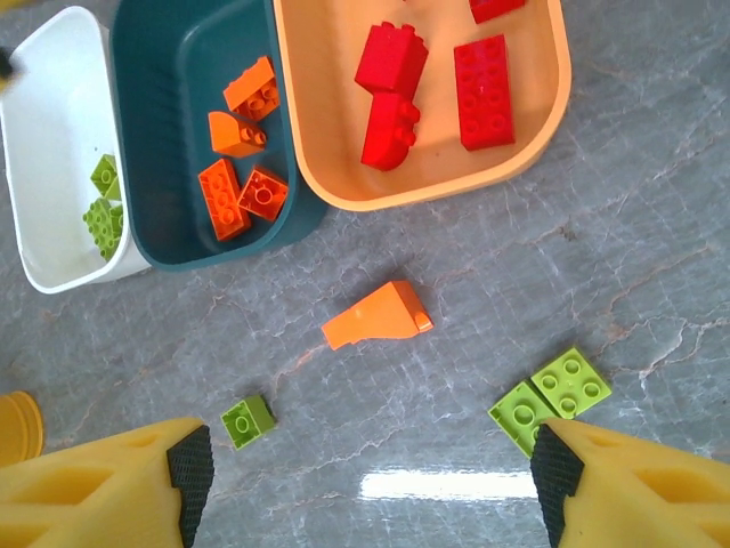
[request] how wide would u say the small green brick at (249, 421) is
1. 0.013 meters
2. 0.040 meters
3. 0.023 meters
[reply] 2
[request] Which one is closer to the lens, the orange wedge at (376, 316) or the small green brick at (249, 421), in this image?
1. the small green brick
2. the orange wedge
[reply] 2
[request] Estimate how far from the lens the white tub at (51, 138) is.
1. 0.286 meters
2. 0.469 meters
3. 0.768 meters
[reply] 2
